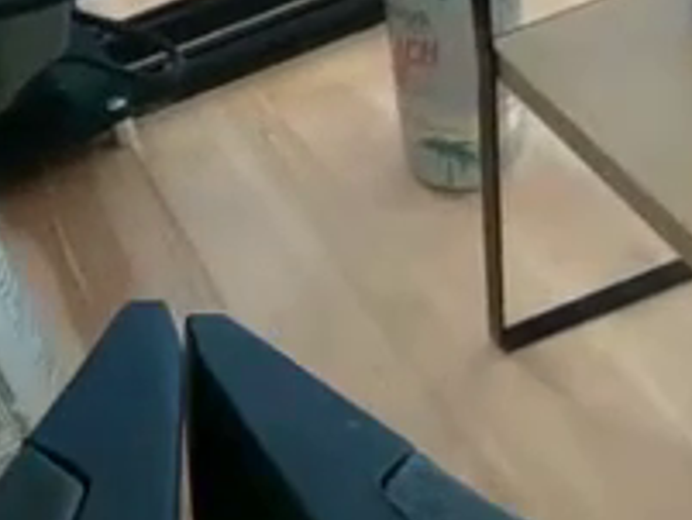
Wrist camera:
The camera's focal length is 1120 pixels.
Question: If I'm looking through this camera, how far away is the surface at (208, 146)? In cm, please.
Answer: Roughly 59 cm from the viewpoint.

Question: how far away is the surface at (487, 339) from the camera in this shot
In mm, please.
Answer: 484 mm or so.

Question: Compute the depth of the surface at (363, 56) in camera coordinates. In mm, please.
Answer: It's about 636 mm away.

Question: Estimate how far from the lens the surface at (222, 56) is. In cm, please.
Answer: About 63 cm from the camera.

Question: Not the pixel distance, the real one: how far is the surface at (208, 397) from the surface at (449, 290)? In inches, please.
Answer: I get 17 in.

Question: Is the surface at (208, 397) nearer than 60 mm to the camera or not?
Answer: no

